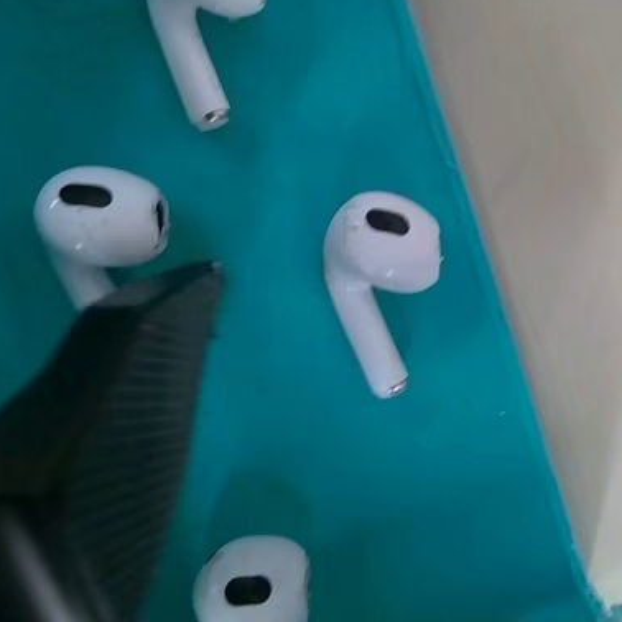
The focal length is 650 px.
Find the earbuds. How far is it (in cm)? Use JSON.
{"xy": [375, 262], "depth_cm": 10.7}
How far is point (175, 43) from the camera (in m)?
0.111
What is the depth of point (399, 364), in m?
0.120
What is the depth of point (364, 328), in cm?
11.7
